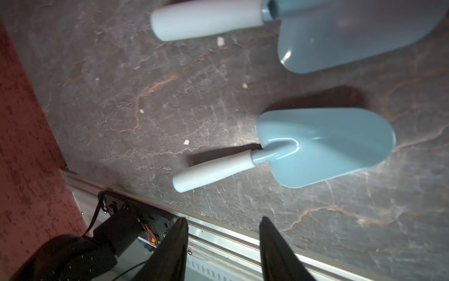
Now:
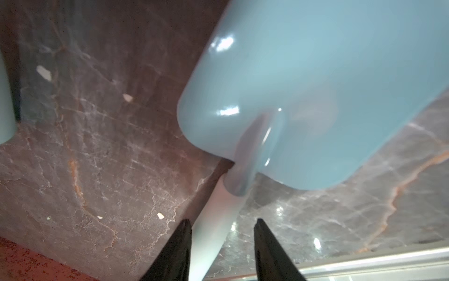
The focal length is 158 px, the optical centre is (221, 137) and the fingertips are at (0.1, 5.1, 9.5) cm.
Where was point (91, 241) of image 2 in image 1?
[106, 117]
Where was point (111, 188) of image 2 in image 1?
[177, 105]
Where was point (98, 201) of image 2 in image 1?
[157, 103]
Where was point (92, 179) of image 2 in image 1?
[172, 92]
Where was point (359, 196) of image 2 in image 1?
[292, 204]
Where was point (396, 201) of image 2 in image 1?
[303, 217]
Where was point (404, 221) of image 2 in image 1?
[299, 230]
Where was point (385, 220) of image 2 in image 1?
[293, 224]
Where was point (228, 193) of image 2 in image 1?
[249, 159]
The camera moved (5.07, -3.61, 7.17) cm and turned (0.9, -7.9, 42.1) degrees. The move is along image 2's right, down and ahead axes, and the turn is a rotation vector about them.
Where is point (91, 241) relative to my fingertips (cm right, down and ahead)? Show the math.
Match in image 1: (106, 117)
Lens distortion: small
Without the rotation = (106, 117) rotated by (-0.9, 7.9, -42.1) degrees = (150, 189)
Parallax in x = 150 - 91 = 59 px
Pixels from centre = 150 - 221 = -71 px
Depth = (focal length × move right - pixels from centre × move ahead) / parallax = (158 × 5.07 - (-71) × 7.17) / 59 = (801.06 - (-509.07)) / 59 = 1310.13 / 59 = 22.2 cm
Right of the camera ≈ -18.3 cm
Down from the camera ≈ 13.7 cm
Offset = (right, down, depth) - fingertips = (-18.3, 13.7, 22.2) - (0.1, 5.1, 9.5) = (-18.4, 8.6, 12.7) cm
Between the fingers? no
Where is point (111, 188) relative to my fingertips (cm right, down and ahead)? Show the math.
Match in image 1: (177, 105)
Lens distortion: small
Without the rotation = (177, 105) rotated by (-0.9, 7.9, -42.1) degrees = (189, 137)
Parallax in x = 189 - 111 = 78 px
Pixels from centre = 189 - 221 = -32 px
Depth = (focal length × move right - pixels from centre × move ahead) / parallax = (158 × 5.07 - (-32) × 7.17) / 78 = (801.06 - (-229.44)) / 78 = 1030.5 / 78 = 13.2 cm
Right of the camera ≈ -9.2 cm
Down from the camera ≈ 4.0 cm
Offset = (right, down, depth) - fingertips = (-9.2, 4.0, 13.2) - (0.1, 5.1, 9.5) = (-9.3, -1.1, 3.7) cm
Between the fingers? no
